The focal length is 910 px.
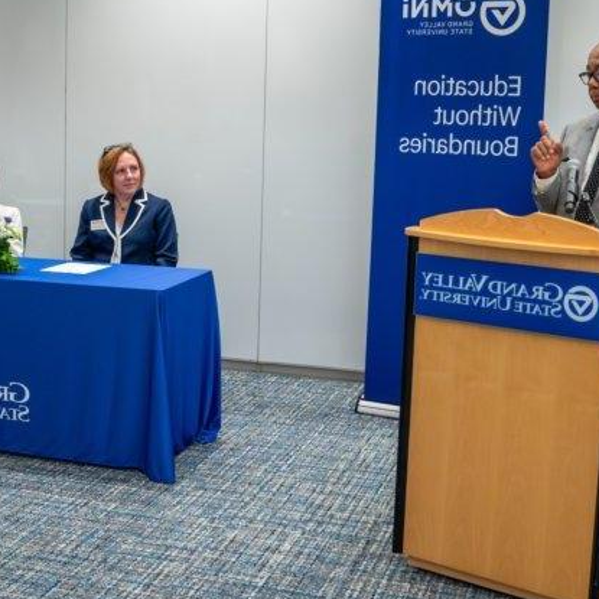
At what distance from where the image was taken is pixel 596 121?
330 centimetres

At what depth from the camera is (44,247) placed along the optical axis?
19.8 feet

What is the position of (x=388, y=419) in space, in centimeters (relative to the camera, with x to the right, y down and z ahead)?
(47, 62, 481)

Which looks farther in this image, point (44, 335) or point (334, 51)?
point (334, 51)

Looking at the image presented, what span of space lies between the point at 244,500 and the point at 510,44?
2.50 m

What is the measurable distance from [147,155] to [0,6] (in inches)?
55.4

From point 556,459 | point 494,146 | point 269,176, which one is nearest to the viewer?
point 556,459

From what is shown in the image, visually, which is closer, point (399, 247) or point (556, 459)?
point (556, 459)

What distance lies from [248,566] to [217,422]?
4.32ft

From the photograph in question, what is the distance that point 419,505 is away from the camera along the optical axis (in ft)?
9.69

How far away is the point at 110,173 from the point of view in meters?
4.66

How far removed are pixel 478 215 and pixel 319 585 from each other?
4.17 feet

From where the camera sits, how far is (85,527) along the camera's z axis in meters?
3.34

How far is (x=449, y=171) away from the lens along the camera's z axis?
181 inches

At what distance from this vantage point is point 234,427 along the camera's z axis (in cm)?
453

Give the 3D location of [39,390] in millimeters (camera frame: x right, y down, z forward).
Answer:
(-1099, 383, 3913)

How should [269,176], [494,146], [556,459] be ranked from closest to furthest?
[556,459] → [494,146] → [269,176]

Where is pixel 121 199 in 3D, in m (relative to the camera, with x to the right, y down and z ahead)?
(-0.92, -0.52, 4.73)

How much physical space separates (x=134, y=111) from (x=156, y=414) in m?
2.58

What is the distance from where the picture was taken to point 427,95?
457 centimetres

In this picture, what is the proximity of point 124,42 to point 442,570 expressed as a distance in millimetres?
3916

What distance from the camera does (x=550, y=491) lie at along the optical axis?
8.88 feet

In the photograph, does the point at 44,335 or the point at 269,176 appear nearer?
the point at 44,335
